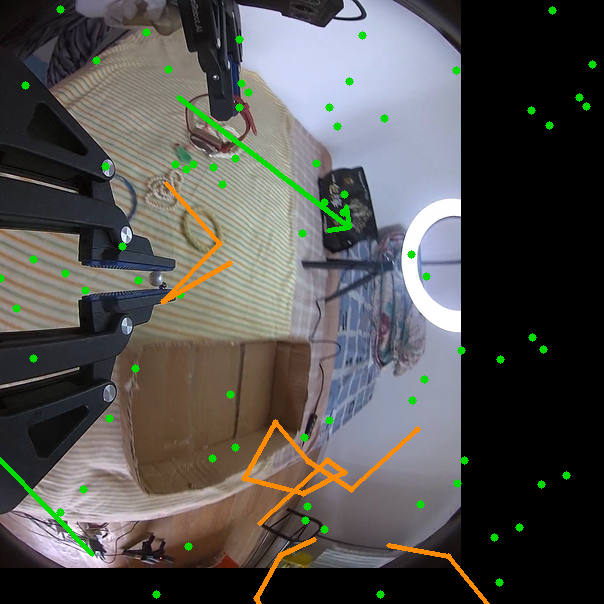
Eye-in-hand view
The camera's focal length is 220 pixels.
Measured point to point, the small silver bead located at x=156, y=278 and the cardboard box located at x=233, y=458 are 25 cm apart.
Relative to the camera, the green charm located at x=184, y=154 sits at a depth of 26 cm.
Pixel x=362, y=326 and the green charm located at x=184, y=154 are 93 cm apart.
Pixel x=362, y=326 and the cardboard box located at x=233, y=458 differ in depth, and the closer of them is the cardboard box located at x=233, y=458.
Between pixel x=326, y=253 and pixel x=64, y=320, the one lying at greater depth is pixel x=326, y=253.
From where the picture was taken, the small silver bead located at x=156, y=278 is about 14 cm away.
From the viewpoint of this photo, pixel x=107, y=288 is 19 cm away.
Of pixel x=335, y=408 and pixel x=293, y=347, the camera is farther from pixel x=335, y=408.
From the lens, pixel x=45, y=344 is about 4 cm away.
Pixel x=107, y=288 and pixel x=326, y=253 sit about 52 cm from each other.
